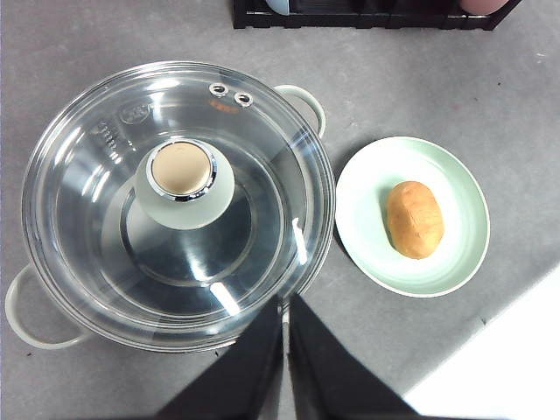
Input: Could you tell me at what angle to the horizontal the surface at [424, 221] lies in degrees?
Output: 8 deg
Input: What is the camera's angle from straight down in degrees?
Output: 19 deg
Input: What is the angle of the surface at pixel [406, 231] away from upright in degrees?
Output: 23 deg
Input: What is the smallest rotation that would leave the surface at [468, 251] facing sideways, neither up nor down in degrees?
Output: 49 deg
